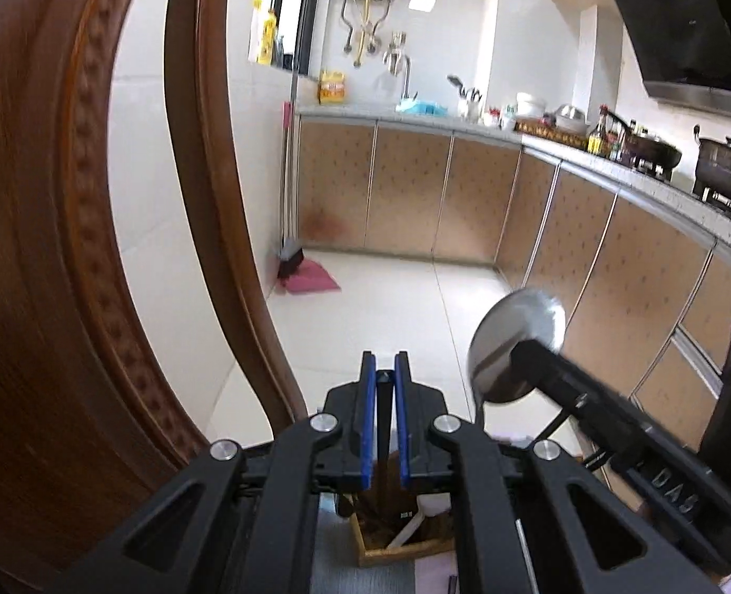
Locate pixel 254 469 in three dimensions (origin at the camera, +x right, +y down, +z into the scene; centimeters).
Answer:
(-2.7, 4.2, 6.7)

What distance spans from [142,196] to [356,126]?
1.224 meters

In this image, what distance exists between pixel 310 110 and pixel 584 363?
162.3cm

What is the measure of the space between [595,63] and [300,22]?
1769mm

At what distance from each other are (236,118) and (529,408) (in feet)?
4.405

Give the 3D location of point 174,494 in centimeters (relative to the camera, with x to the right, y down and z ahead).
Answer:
(-4.1, 4.3, 5.1)

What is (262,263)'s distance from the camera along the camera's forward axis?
4.073 ft

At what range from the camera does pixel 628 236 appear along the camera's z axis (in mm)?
698

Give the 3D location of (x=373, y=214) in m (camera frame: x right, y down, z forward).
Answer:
(0.042, -0.448, 1.711)

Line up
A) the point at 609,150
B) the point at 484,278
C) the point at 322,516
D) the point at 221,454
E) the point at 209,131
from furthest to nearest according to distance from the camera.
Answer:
the point at 484,278 → the point at 609,150 → the point at 322,516 → the point at 209,131 → the point at 221,454

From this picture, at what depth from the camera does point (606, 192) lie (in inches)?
31.01

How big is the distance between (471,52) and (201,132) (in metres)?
2.127

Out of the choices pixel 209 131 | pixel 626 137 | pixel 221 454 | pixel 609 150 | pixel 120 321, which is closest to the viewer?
pixel 221 454

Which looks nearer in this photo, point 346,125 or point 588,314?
point 588,314

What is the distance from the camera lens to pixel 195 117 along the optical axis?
0.504 feet

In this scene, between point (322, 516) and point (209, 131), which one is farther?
point (322, 516)

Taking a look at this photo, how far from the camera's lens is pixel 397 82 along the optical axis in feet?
5.631

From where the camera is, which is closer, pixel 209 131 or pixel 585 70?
pixel 209 131

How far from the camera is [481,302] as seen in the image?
153.8 cm

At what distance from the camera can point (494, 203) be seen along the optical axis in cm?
162.0

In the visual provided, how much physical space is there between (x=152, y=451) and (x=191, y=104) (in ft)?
0.639

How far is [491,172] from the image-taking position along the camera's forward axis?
1.528 metres

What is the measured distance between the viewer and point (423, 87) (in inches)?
67.13
